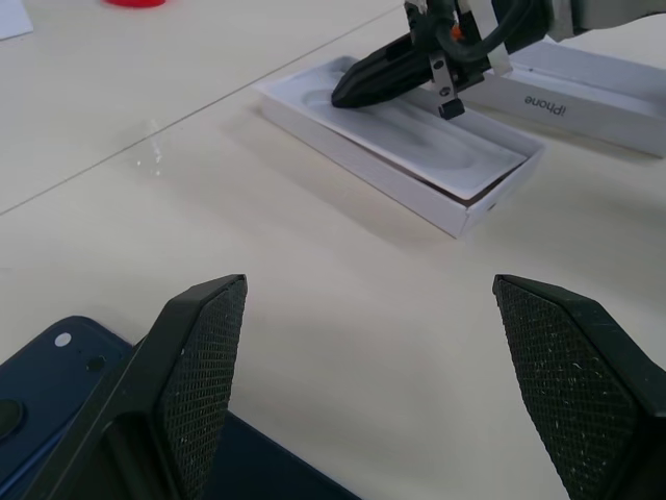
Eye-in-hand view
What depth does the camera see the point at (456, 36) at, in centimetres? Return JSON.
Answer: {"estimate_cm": 21.4}
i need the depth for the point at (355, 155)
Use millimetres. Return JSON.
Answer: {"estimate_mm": 249}
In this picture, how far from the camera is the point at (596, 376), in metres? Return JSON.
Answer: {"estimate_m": 0.064}
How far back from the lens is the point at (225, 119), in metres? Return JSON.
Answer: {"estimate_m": 0.297}
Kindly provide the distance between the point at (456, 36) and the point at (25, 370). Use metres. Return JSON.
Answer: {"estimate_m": 0.250}
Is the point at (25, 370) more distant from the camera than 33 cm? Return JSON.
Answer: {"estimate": false}
